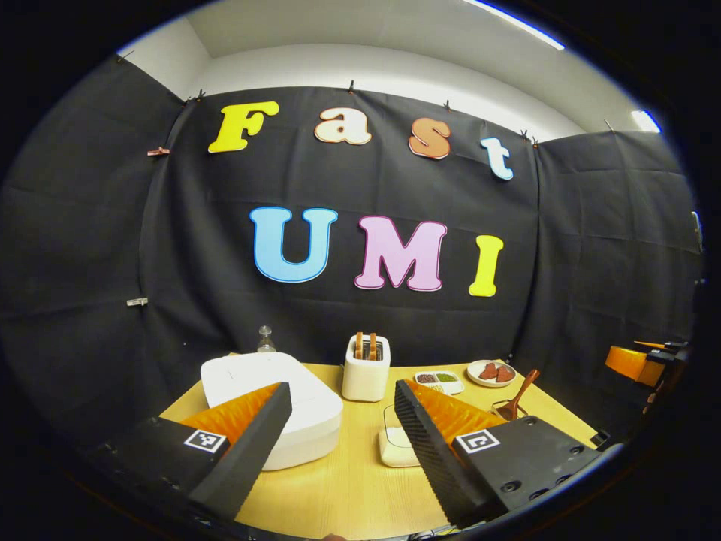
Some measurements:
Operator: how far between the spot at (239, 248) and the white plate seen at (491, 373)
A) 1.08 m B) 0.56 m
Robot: A)
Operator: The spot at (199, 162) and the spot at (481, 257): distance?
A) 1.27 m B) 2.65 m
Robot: A)
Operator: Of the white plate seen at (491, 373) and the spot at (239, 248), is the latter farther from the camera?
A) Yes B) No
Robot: A)
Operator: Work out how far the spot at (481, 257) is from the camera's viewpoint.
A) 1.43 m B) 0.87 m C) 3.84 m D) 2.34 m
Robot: B)
